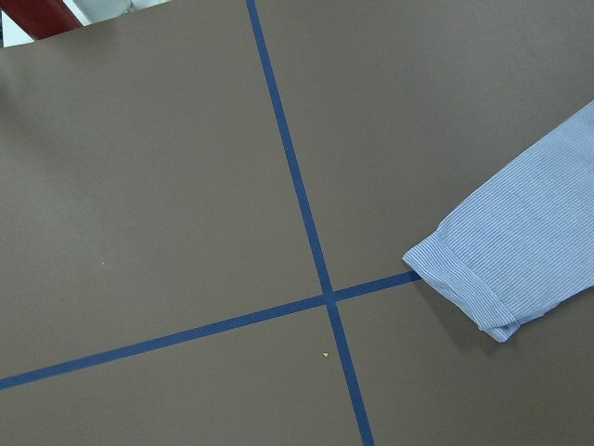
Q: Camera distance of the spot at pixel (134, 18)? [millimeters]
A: 531 mm
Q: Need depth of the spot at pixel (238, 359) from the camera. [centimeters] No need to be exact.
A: 41 cm
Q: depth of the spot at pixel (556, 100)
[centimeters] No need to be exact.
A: 45 cm
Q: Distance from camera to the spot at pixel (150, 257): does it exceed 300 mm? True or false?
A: true
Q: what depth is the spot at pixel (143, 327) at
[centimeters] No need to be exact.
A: 43 cm
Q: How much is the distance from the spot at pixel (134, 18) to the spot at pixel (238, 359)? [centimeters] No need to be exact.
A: 43 cm
